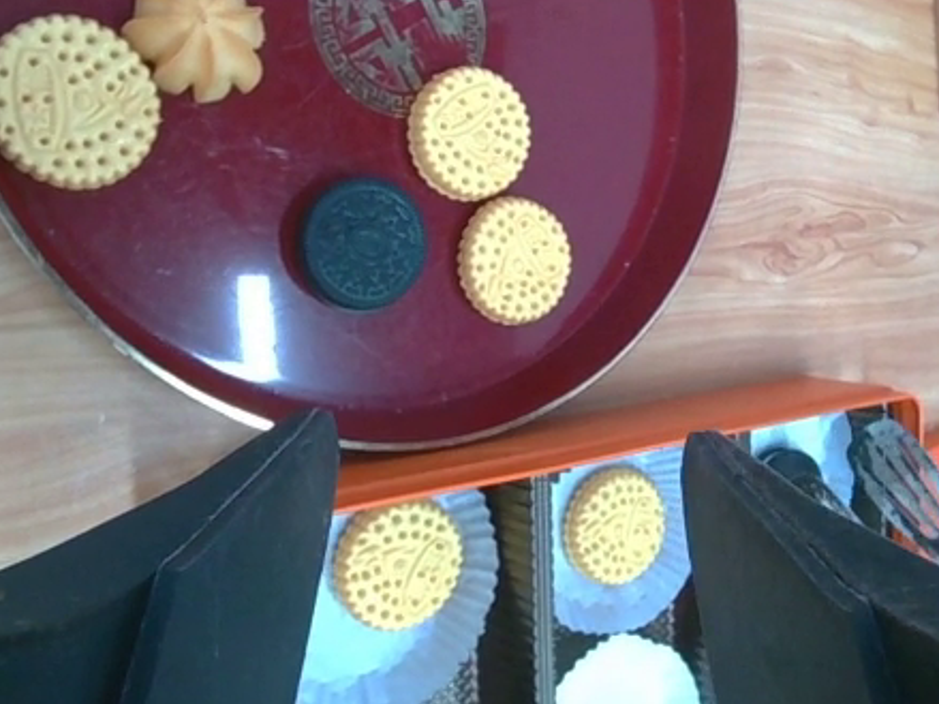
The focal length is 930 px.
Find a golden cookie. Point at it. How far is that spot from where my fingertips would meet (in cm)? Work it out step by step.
Where the fingertips would meet: pixel (503, 435), depth ~ 14.9 cm
Golden cookie: pixel (67, 101), depth ~ 26.1 cm
Forward = object depth - fingertip depth = 26.1 - 14.9 = 11.2 cm
Right of the fingertips ~ -12.5 cm
Down from the fingertips ~ -8.0 cm
Distance = sqrt(forward**2 + right**2 + down**2) = sqrt(11.2**2 + (-12.5)**2 + (-8.0)**2) = 18.6 cm
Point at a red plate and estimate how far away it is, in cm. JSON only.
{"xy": [608, 26], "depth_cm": 38.5}
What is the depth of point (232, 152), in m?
0.298
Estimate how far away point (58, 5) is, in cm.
26.8
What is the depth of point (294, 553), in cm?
12.4
